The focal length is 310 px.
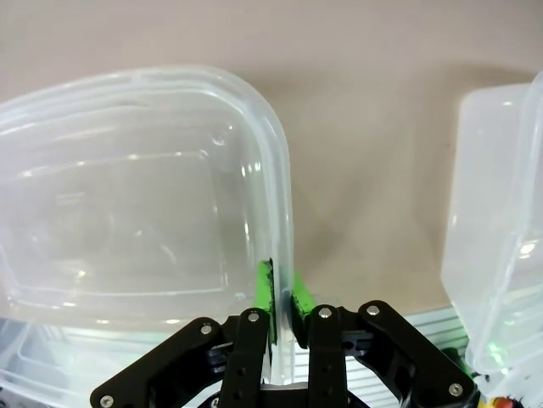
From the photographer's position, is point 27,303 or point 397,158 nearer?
point 397,158

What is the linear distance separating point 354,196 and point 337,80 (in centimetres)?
8.1

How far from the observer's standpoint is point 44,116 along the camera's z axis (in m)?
0.175

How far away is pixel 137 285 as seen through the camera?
23.5 cm

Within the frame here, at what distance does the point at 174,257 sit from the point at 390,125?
0.184 meters

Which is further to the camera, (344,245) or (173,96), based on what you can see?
(344,245)

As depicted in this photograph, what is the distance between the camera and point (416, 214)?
219 mm

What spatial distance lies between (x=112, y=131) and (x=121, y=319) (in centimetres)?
17.0

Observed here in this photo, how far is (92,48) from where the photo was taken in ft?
0.550

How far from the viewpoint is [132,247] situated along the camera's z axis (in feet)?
0.727

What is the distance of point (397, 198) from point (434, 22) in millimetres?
134

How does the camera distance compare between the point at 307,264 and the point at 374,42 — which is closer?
the point at 374,42

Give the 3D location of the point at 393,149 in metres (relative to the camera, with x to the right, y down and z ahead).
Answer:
(0.084, -0.042, 0.201)

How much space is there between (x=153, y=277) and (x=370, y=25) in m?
0.245

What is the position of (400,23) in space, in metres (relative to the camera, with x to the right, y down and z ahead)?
(0.087, -0.126, 0.169)

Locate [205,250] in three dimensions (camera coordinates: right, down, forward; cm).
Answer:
(-4.9, 3.0, 22.4)

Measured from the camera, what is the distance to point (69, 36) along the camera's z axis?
0.162m

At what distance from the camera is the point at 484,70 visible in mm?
178

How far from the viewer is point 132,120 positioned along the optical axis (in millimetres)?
180

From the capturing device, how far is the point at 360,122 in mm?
194

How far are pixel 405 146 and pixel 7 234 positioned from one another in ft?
1.149
